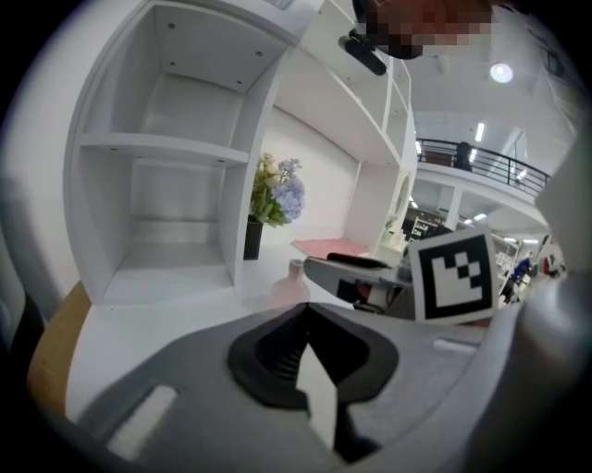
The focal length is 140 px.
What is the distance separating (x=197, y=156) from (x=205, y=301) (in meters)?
0.259

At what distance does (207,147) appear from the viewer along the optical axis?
0.153 meters

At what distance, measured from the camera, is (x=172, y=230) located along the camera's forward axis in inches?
12.32

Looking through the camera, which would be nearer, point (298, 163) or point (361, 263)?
point (361, 263)

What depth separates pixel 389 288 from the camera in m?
0.109

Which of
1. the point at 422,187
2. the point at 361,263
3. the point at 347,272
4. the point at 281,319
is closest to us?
the point at 281,319

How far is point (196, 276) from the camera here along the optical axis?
0.244 meters

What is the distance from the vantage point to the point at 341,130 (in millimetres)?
452

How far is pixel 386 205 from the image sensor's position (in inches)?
25.97

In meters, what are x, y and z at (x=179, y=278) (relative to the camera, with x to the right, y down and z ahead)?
(-0.239, 0.087, 0.221)

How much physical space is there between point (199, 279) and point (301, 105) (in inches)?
21.89

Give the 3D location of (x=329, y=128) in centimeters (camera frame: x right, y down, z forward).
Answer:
(11.8, -41.8, 46.3)

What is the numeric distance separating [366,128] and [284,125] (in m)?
0.288

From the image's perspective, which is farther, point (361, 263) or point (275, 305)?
point (275, 305)

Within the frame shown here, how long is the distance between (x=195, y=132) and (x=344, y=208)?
2.531 feet

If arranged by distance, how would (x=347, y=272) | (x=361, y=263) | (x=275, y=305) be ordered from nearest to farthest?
(x=347, y=272), (x=361, y=263), (x=275, y=305)

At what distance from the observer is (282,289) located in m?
0.227

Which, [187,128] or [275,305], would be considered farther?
[187,128]

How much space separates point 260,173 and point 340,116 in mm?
321

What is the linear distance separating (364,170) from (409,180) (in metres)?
1.116

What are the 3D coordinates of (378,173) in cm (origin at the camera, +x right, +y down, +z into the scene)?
(43.6, -34.2, 67.4)

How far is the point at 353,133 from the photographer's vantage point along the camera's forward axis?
1.463 ft

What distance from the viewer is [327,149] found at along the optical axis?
1.886 feet
